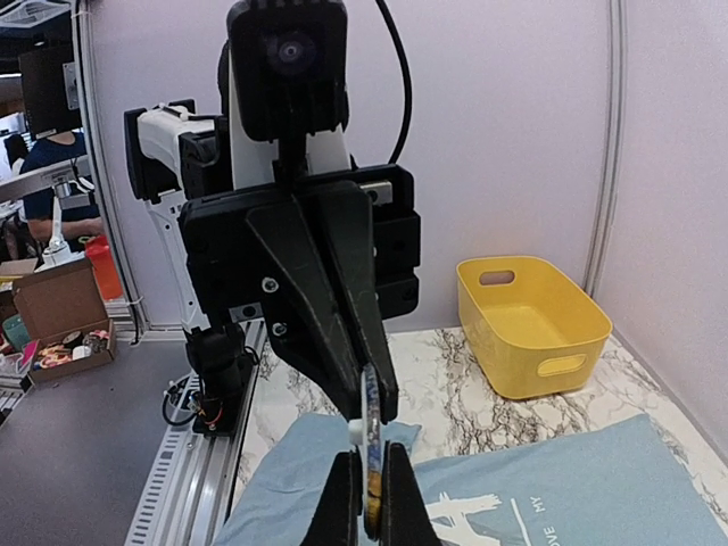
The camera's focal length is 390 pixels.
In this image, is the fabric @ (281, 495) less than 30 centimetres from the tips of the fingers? no
